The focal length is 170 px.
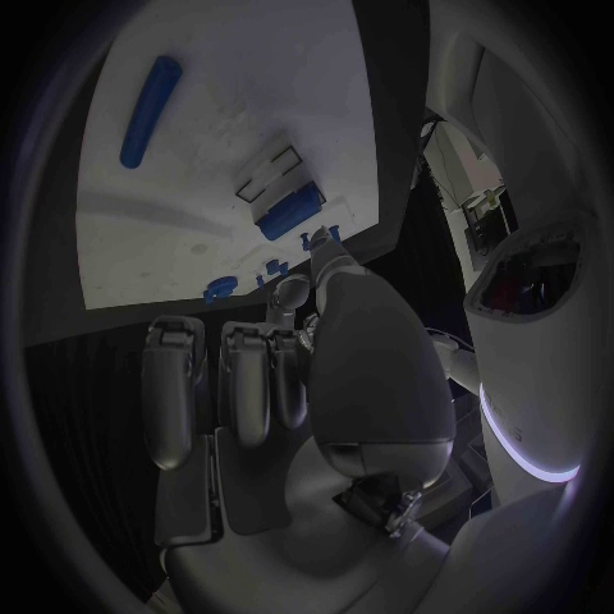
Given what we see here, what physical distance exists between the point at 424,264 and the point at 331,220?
1.234 metres

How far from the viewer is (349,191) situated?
189mm

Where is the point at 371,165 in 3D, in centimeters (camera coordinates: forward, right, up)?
(15.3, 7.5, 12.3)

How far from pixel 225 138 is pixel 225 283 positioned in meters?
0.238

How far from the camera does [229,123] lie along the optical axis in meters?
0.076

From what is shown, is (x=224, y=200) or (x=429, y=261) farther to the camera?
(x=429, y=261)

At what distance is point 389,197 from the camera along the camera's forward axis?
0.762 feet

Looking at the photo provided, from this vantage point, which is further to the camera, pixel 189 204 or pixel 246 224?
pixel 246 224

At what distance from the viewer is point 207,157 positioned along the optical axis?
0.090 metres

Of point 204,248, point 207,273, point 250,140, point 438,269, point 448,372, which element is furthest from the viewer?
point 438,269

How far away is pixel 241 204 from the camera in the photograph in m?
0.148

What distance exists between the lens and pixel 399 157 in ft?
0.492

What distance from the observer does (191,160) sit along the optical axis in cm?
8.5

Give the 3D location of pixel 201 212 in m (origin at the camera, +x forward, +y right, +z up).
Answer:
(0.134, -0.094, 0.070)

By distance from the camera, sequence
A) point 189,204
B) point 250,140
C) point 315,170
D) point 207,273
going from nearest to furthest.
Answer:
point 250,140 → point 189,204 → point 315,170 → point 207,273

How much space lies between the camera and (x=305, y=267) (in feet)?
1.460

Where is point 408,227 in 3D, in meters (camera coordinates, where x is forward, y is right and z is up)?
(1.140, 0.832, 0.501)

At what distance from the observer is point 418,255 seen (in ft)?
3.632

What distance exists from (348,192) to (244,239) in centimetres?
14.2

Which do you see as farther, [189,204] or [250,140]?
[189,204]

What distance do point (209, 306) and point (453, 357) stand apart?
2.483 feet

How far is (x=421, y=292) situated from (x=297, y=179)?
4.327 feet

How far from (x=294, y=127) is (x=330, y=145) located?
0.125ft
